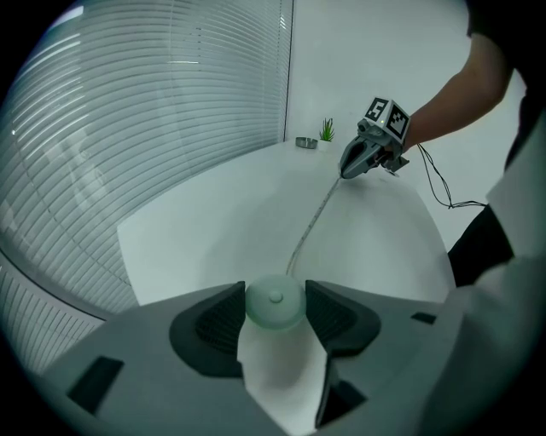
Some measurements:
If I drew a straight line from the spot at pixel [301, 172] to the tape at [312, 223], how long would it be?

Approx. 18.2cm.

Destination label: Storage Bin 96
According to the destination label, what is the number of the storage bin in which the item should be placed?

Storage Bin 96

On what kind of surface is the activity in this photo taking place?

A white table

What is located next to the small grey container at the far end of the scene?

A small green plant is next to the grey container.

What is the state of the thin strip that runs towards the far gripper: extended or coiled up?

Extended

